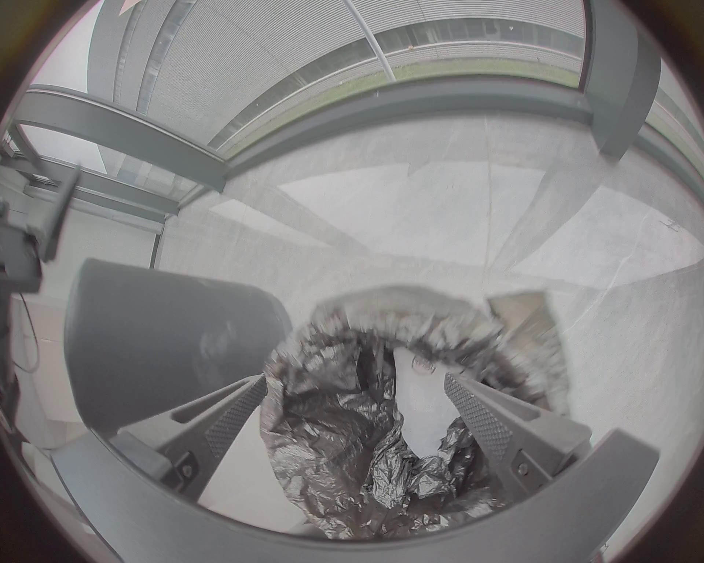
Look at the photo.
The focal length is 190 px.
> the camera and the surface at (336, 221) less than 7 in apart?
No
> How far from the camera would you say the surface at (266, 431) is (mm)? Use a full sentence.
Measured from the camera, the surface at (266, 431) is 146 mm away.
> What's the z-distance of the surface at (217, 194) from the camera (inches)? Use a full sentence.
Seen from the camera, the surface at (217, 194) lies at a depth of 32.5 in.
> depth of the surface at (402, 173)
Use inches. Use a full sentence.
Seen from the camera, the surface at (402, 173) lies at a depth of 13.2 in.
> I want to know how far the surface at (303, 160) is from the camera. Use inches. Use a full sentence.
The estimated depth of the surface at (303, 160) from the camera is 19.4 in.
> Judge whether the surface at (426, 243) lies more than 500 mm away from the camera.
No
